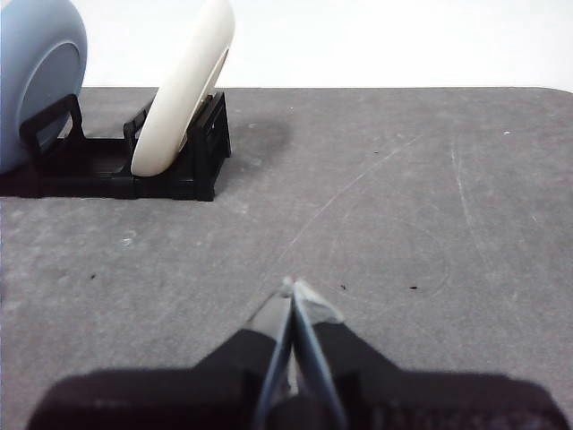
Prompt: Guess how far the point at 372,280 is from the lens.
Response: 31.1 centimeters.

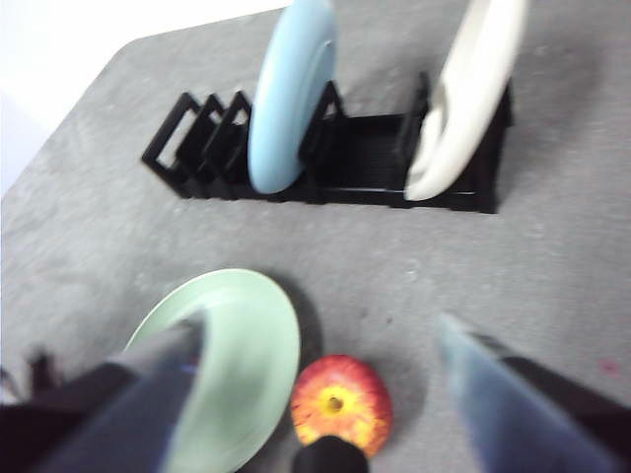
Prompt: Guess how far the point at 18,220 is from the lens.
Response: 72.9 centimeters.

